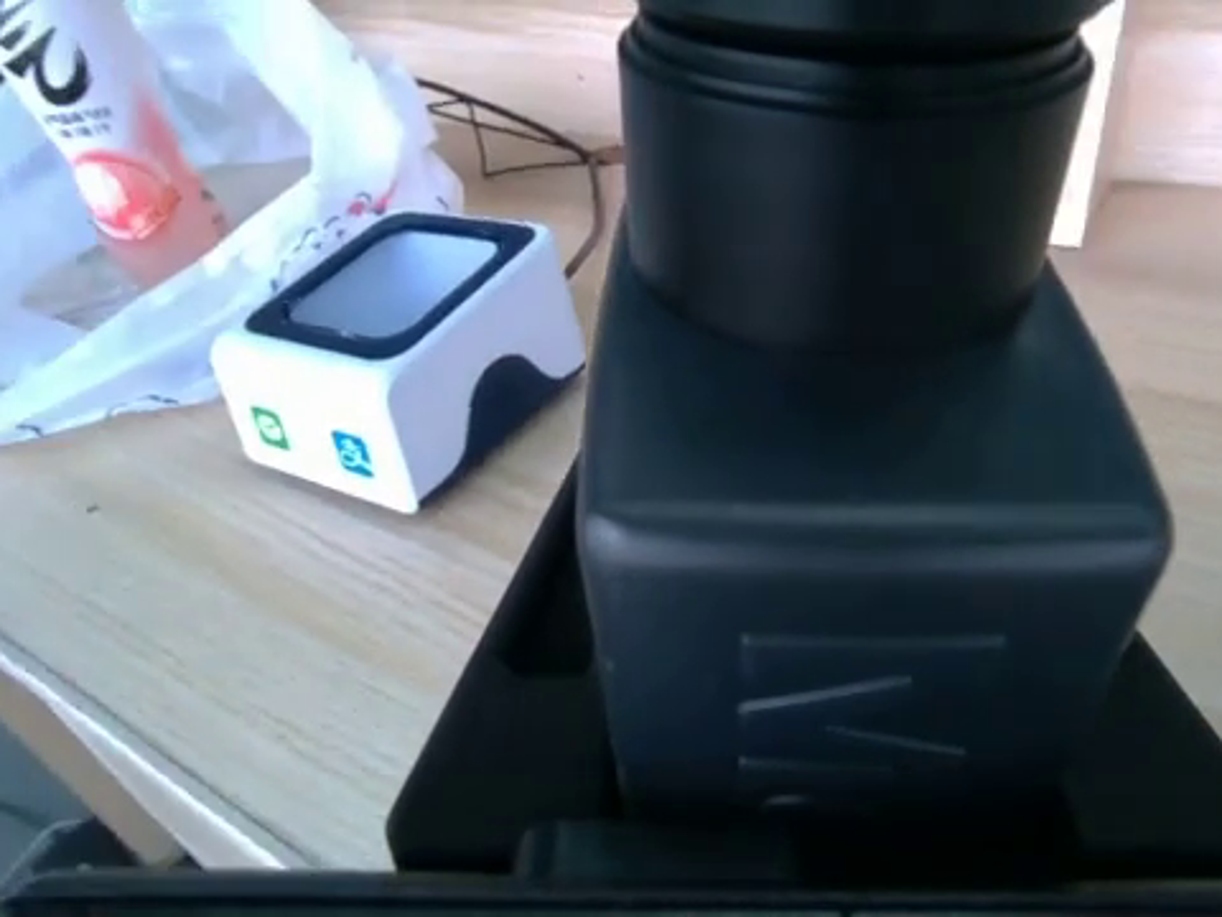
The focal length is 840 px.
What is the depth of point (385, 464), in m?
0.288
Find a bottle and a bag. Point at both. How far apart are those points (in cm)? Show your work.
Bottle: pixel (70, 49), depth: about 41.1 cm
Bag: pixel (283, 85), depth: about 47.8 cm
Gap in the image plane: about 7.2 cm
Depth gap = 47.8 - 41.1 = 6.7 cm
Straight-line distance = sqrt(gap in the image plane^2 + depth gap^2) = sqrt(7.2^2 + 6.7^2) = 9.8 cm
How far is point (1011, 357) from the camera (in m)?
0.064
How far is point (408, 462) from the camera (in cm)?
28.5
